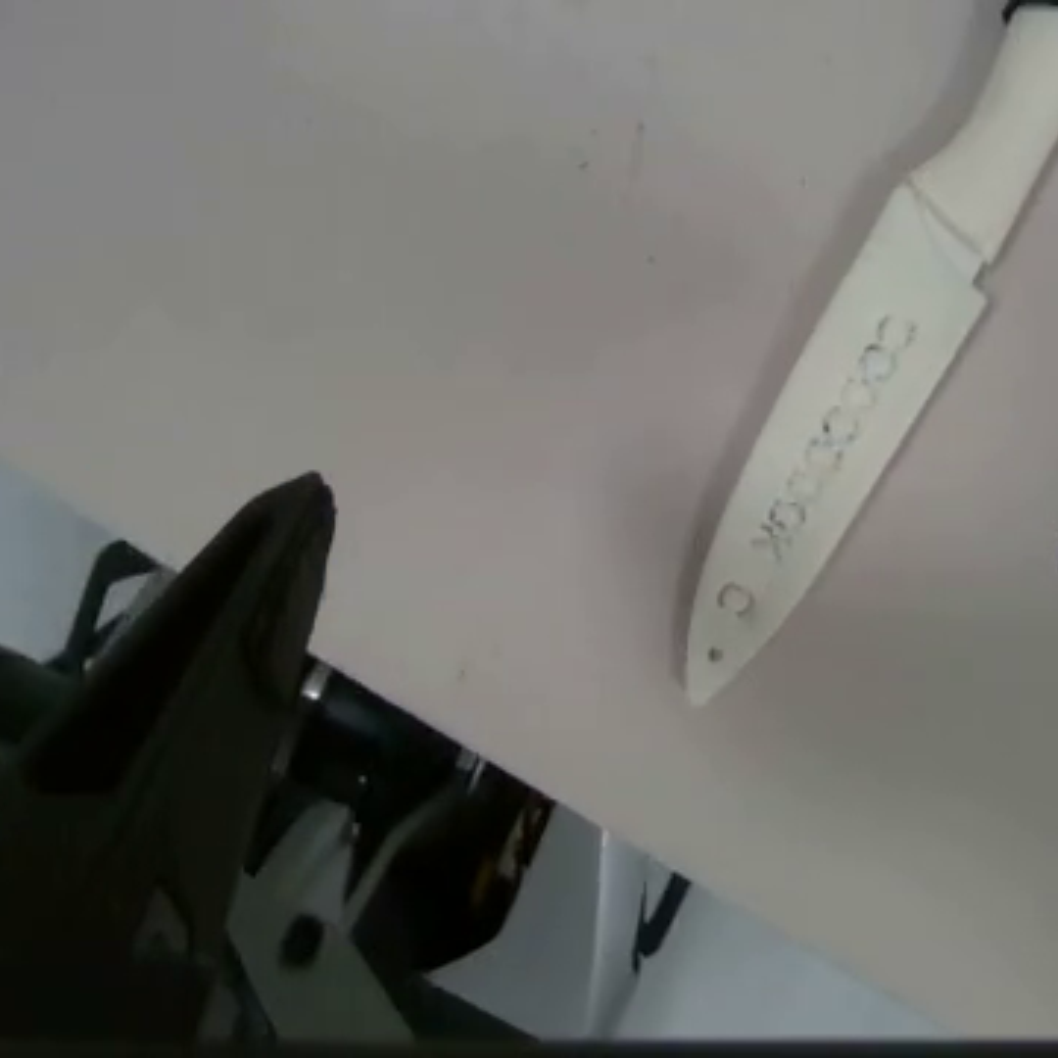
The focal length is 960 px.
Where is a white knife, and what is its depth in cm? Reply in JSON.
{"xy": [894, 324], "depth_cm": 18.3}
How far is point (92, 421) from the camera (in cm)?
20.8
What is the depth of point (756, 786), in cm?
21.2
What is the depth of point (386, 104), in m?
0.189
